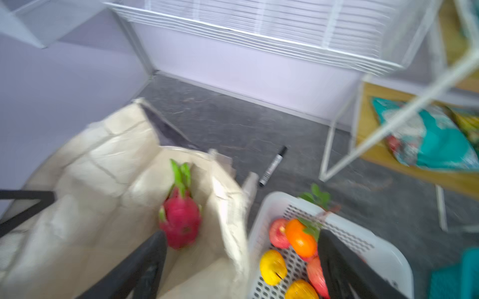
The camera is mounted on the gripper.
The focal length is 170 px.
From the end effector fingertips to the dragon fruit near column 181, row 220 it is 309 mm.
